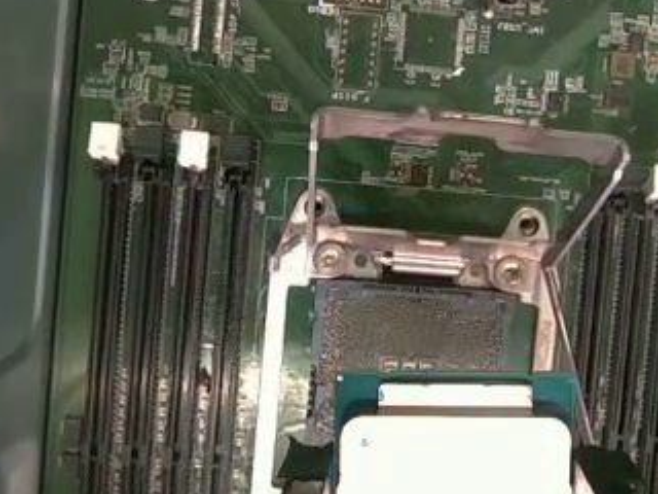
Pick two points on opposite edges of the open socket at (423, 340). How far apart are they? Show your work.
True span ≈ 5.7 cm
Endpoints: (313, 340), (531, 340)
Span in the image = 531 - 313 = 218 px
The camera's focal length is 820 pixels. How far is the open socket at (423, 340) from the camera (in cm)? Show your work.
Distance = focal length × true span / span in the image = 820 × 5.7 / 218 = 21.4 cm
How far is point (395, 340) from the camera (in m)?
0.211
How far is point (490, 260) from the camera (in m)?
0.210
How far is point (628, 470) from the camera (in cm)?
14.3
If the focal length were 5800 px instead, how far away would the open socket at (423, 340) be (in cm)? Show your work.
Distance = focal length × true span / span in the image = 5800 × 5.7 / 218 = 151.7 cm
